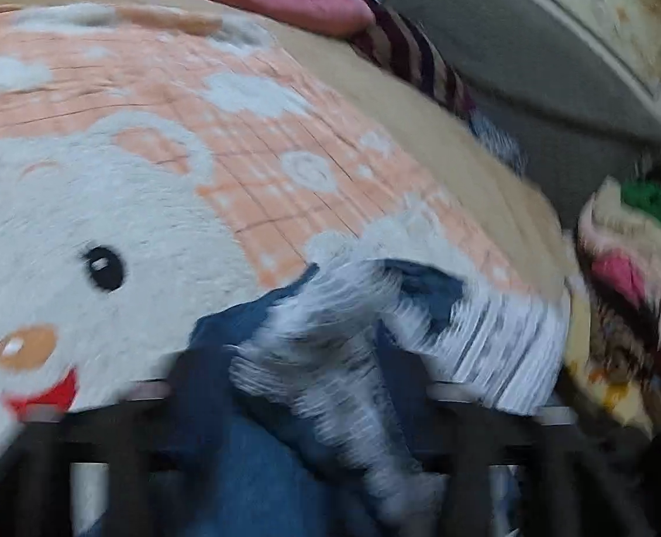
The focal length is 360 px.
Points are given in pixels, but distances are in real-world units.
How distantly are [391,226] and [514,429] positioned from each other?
30.0 centimetres

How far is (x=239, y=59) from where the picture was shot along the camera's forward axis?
42.3 cm

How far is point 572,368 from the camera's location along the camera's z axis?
2.164ft

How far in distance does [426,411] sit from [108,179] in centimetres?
23.1

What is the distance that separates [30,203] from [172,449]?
189mm

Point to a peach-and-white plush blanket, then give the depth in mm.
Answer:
[75, 168], 191 mm

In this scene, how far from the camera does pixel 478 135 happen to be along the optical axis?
1.028 m

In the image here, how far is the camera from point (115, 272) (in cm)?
17.5

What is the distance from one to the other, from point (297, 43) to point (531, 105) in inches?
36.47

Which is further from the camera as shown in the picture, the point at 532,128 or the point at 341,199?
the point at 532,128

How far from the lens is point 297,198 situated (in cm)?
30.4

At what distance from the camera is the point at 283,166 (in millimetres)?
326

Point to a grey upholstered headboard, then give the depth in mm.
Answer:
[502,57], 1080 mm

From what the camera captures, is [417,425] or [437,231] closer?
[417,425]

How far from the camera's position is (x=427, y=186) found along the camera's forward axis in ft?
1.566

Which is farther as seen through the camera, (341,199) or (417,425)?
(341,199)

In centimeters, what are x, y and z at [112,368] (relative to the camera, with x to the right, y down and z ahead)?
(-10.3, 5.1, 14.7)

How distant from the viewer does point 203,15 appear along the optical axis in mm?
401

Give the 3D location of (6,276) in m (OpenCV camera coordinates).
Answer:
(-0.166, 0.009, 0.131)
